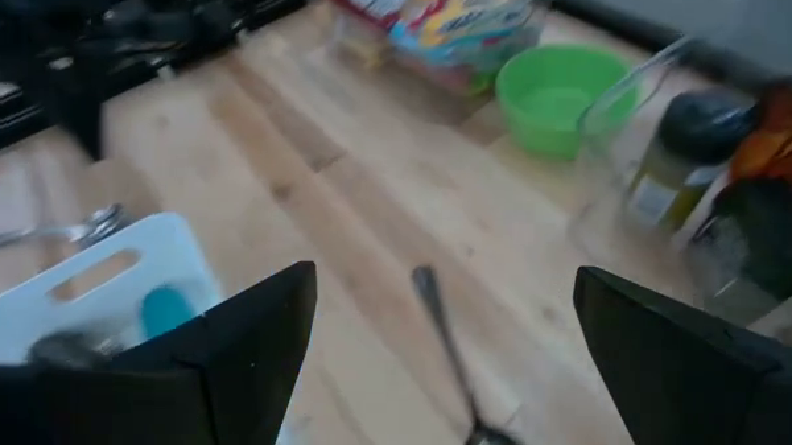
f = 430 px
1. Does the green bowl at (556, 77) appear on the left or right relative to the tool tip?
right
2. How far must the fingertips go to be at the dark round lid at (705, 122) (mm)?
223 mm
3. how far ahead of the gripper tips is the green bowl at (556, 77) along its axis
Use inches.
13.7 in
